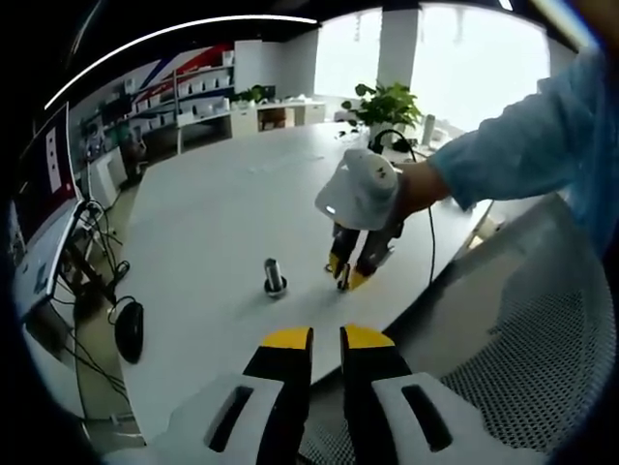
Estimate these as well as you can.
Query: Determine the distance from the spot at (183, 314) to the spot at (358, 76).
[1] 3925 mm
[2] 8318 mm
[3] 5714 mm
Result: 1
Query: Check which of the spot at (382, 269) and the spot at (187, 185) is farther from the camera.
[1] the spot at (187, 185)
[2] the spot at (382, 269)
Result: 1
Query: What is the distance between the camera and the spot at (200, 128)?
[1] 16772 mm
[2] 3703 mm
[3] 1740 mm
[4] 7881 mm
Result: 2
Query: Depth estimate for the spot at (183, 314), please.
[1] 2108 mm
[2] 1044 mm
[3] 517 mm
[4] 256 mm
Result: 4
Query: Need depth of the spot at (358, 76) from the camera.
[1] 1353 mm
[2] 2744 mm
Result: 2
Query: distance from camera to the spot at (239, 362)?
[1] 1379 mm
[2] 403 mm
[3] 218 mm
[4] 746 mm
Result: 3
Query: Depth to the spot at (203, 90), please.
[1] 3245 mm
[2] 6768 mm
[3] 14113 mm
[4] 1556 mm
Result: 1
